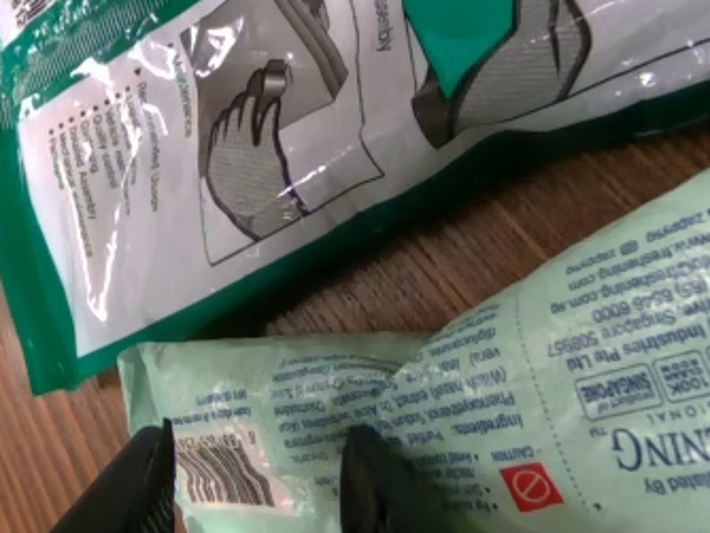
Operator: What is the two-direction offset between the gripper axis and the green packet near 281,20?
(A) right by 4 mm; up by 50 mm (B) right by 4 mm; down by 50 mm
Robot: (A)
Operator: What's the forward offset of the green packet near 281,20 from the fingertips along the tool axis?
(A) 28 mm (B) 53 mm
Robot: (B)
